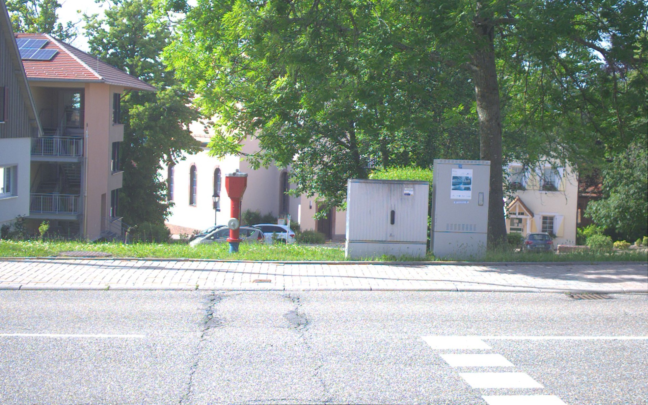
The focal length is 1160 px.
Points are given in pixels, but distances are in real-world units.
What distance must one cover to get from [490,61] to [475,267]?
4644mm

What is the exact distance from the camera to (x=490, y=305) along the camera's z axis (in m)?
12.5

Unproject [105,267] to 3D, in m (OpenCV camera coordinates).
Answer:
(-2.80, 0.89, 14.96)

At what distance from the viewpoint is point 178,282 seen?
13823mm

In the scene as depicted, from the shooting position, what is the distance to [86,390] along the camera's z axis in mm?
7730

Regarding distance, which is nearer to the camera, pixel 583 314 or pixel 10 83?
pixel 583 314

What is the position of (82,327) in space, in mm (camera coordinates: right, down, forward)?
(-2184, 1165, 10532)

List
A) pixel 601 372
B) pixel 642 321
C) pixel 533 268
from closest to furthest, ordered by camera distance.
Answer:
pixel 601 372 → pixel 642 321 → pixel 533 268

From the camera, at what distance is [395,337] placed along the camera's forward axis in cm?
1024

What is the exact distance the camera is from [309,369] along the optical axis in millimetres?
8620

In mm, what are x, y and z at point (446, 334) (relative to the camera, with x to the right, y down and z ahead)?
(1121, 1220, 10390)

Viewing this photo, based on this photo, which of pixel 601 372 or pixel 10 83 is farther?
pixel 10 83

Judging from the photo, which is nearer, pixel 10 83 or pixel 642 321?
pixel 642 321

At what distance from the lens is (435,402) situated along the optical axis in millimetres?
7562

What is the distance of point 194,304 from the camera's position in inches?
475

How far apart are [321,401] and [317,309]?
14.0ft

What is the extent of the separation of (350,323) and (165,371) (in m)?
2.90

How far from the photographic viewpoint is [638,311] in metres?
12.1

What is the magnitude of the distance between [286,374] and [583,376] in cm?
219

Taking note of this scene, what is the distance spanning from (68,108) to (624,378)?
62856mm

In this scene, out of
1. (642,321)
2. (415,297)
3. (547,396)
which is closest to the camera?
(547,396)

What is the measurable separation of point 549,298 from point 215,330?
173 inches

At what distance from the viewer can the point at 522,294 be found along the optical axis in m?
13.5
